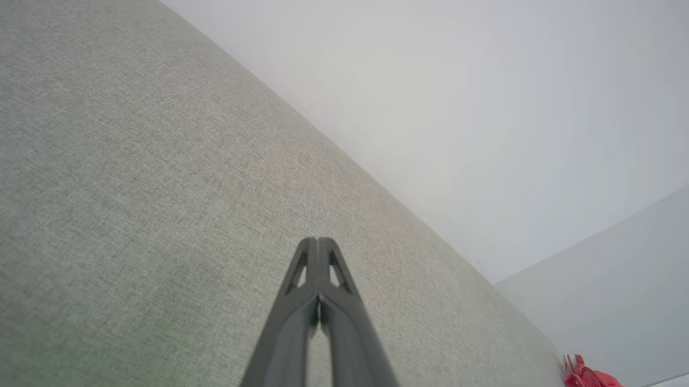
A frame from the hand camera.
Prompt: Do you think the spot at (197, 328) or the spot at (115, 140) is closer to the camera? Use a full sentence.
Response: When the spot at (197, 328) and the spot at (115, 140) are compared by distance to the camera, the closer is the spot at (197, 328).

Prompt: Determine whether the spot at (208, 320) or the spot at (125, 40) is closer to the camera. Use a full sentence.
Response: Between the spot at (208, 320) and the spot at (125, 40), the one closer to the camera is the spot at (208, 320).

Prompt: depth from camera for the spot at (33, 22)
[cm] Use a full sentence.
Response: Judging by eye, the spot at (33, 22) is 17.6 cm from the camera.

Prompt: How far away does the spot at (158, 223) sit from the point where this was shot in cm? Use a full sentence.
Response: Measured from the camera, the spot at (158, 223) is 15.7 cm away.

